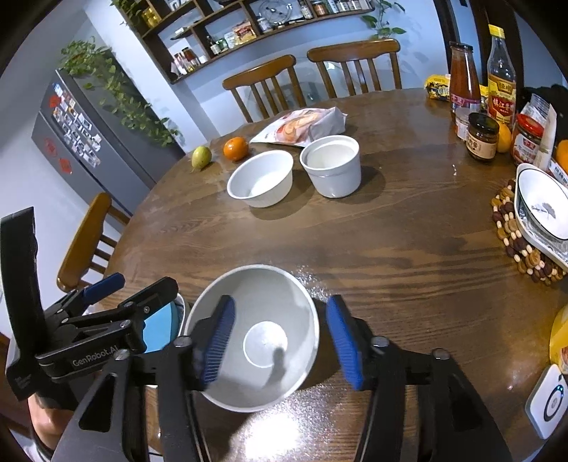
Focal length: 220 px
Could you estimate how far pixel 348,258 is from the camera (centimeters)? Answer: Looks like 24.7 cm.
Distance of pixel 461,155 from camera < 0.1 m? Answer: No.
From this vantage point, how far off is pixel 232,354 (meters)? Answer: Estimated at 0.223 m.
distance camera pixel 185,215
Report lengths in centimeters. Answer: Somewhere near 45.0 cm.
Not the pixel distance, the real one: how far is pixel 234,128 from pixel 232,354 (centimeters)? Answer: Just about 160.0 cm.
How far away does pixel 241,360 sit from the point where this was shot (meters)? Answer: Its depth is about 0.218 m.
